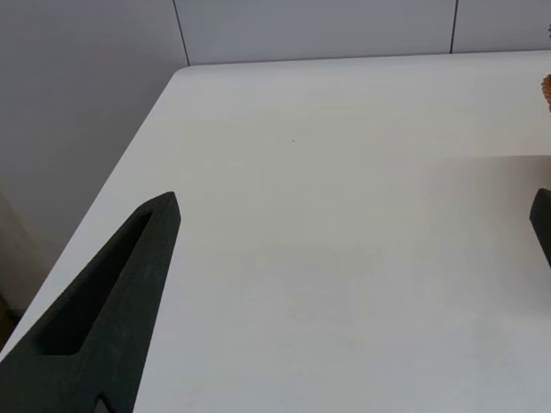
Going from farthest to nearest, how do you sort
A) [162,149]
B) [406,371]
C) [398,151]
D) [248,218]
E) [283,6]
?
[283,6] > [162,149] > [398,151] > [248,218] > [406,371]

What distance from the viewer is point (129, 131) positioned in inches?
31.10

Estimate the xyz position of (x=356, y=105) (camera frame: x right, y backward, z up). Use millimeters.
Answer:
(101, -581, 125)

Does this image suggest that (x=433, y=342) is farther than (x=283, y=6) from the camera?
No

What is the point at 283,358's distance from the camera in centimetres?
31.7

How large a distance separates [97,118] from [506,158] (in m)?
0.609

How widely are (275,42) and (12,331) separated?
939 mm

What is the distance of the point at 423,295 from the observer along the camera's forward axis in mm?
343

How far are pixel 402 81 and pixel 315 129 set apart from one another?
0.166 metres

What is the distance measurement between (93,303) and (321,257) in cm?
30.6

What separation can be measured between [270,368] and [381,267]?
0.400ft

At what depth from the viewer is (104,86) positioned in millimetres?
742

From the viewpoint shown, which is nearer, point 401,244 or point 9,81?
point 401,244

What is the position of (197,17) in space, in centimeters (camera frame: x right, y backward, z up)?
(-10.4, -67.2, 26.0)

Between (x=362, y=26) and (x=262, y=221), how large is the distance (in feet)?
1.260

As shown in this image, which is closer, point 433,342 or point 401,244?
point 433,342

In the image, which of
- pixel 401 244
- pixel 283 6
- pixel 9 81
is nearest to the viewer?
pixel 401 244

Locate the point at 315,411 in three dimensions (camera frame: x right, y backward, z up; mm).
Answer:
(25, -284, -127)

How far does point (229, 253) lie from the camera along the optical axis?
0.400m

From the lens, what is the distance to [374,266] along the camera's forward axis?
37.1 centimetres

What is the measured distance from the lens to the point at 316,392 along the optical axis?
0.294 metres

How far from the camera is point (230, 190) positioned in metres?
0.469

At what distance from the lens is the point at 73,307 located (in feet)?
0.283
